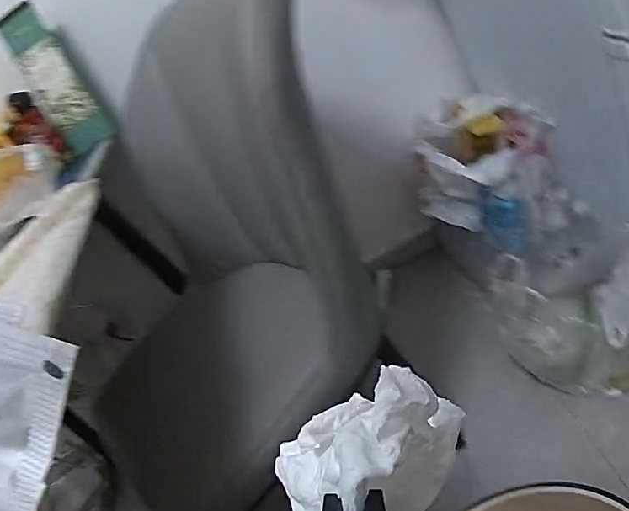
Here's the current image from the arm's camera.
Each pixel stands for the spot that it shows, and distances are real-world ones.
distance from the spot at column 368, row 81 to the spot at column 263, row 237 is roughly 20.0 in
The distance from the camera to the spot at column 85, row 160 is 34.6 in.
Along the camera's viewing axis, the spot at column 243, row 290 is 32.9 in out.
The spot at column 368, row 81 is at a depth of 44.1 in.
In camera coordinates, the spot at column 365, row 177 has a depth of 48.2 in.
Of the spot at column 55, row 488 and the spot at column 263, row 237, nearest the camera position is the spot at column 263, row 237.
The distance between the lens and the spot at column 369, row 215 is 50.0 in.
